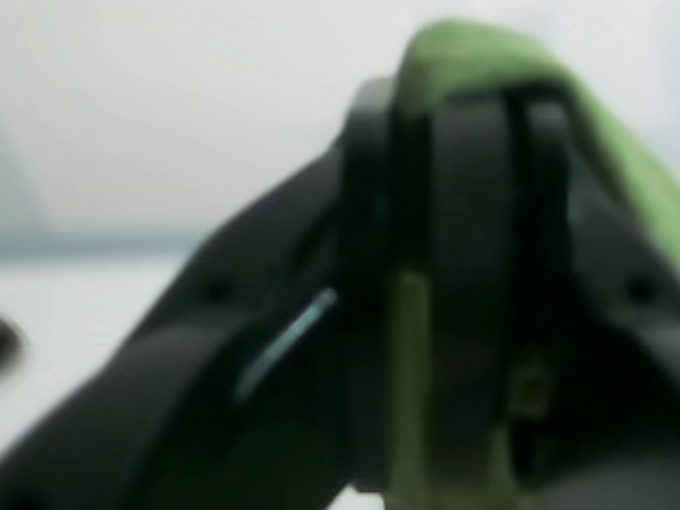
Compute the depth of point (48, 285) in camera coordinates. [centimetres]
59.1 cm
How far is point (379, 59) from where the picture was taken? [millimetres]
559 mm
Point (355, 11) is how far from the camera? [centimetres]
54.5 cm
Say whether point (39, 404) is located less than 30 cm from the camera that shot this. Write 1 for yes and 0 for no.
0
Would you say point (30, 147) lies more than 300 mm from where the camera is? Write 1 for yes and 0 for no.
1
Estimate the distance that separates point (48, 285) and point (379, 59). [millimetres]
236 mm
